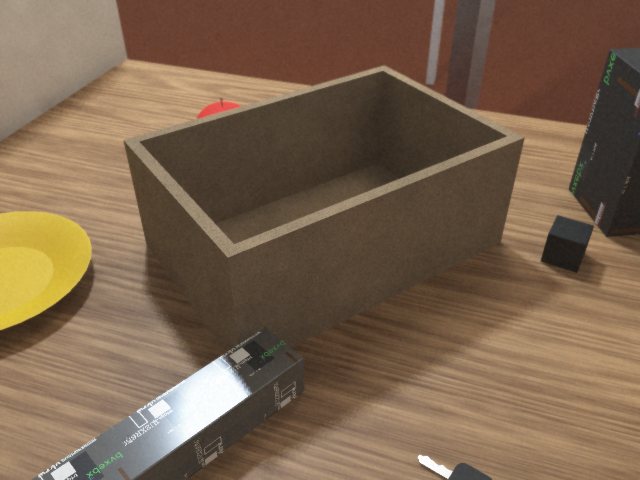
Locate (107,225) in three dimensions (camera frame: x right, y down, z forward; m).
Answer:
(-0.225, -0.015, 0.655)

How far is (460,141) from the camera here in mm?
614

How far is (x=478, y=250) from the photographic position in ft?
2.02

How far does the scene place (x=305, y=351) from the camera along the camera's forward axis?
1.694 ft

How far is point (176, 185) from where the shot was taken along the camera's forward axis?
0.50m

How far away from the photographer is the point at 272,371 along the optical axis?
450mm

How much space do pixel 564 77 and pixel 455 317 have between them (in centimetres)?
289.8

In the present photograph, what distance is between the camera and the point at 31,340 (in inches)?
20.71

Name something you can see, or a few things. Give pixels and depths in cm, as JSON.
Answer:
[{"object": "cube", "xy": [567, 243], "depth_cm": 58.2}]

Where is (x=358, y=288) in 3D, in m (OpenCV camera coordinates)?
(0.033, 0.042, 0.531)

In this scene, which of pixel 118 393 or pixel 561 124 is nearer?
pixel 118 393

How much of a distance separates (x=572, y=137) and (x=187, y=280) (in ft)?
1.78

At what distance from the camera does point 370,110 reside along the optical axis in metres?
0.70

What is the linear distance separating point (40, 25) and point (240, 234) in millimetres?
451

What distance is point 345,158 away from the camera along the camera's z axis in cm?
71.4

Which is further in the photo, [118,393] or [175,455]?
[118,393]

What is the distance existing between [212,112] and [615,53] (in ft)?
1.41

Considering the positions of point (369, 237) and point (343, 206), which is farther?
point (369, 237)
